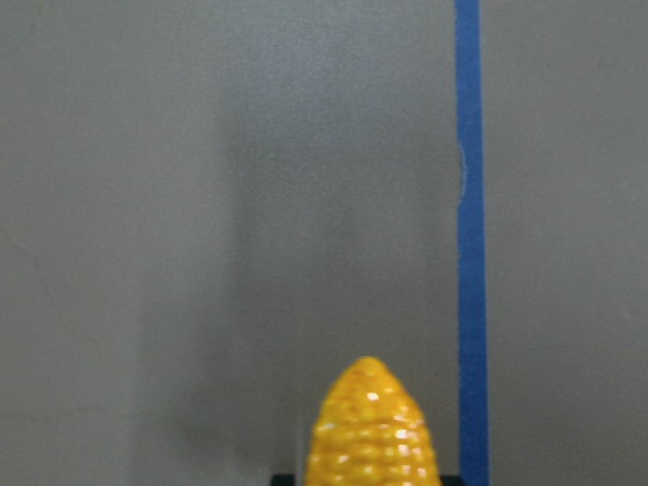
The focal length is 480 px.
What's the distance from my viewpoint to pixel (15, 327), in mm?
around 169 mm

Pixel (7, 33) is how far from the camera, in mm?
around 187 mm

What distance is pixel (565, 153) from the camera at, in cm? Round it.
around 19 cm

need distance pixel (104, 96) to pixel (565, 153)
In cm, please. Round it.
around 18 cm

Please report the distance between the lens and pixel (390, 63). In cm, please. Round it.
around 19 cm

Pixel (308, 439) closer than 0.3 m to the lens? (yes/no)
yes

